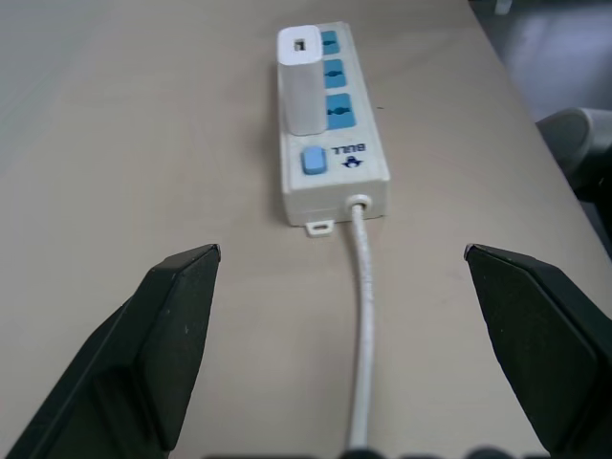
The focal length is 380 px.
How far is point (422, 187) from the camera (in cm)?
22.2
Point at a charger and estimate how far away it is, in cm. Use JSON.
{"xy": [302, 81], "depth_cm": 19.4}
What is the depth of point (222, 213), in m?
0.224
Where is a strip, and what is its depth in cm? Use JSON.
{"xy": [336, 171], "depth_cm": 20.3}
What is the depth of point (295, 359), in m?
0.174
